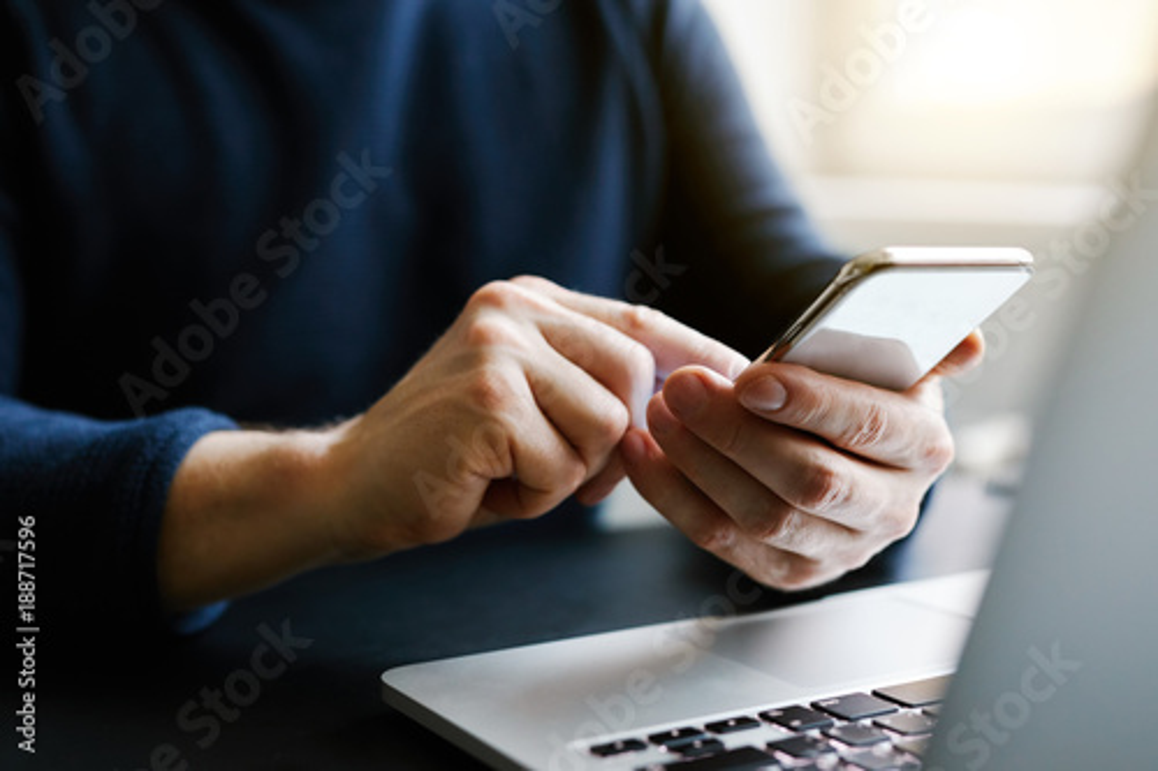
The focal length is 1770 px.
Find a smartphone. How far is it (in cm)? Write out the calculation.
Pixel: (902, 311)
Edge pixels: (758, 360), (1031, 260)
Apparent size = √((1031 − 758)² + (360 − 260)²) = 291 px
True size ≈ 9.3 cm
Depth = focal length × true size / apparent size = 1770 × 9.3 / 291 = 56.6 cm
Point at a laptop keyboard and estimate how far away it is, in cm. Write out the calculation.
Pixel: (797, 737)
Edge pixels: (598, 755), (936, 714)
Apparent size = √((936 − 598)² + (755 − 714)²) = 340 px
True size ≈ 10.1 cm
Depth = focal length × true size / apparent size = 1770 × 10.1 / 340 = 52.6 cm
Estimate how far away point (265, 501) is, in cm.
67.3
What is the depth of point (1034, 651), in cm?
41.4
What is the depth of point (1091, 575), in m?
0.42
